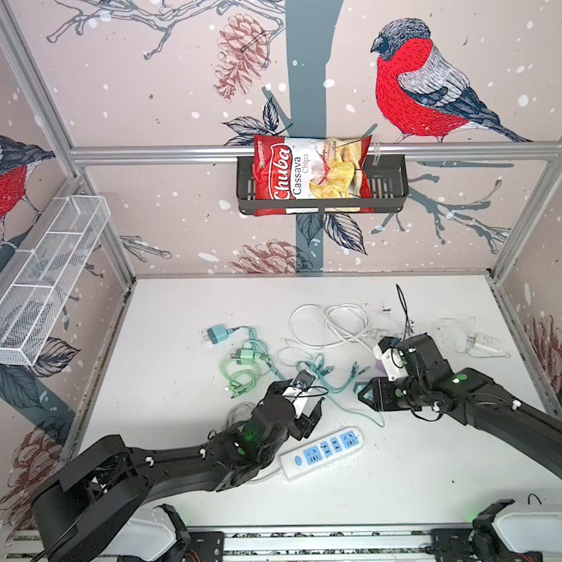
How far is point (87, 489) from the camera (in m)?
0.466
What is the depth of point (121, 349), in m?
1.080
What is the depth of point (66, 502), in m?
0.441
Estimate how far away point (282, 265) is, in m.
1.270
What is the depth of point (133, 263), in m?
1.263
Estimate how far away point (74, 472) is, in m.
0.454
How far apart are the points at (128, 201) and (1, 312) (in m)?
0.503
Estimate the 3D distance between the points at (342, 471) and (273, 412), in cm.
31.3
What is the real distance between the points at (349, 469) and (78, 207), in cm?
89.2
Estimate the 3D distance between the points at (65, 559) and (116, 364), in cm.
70.6
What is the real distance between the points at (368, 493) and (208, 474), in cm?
42.9
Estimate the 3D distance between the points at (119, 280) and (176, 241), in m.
0.249
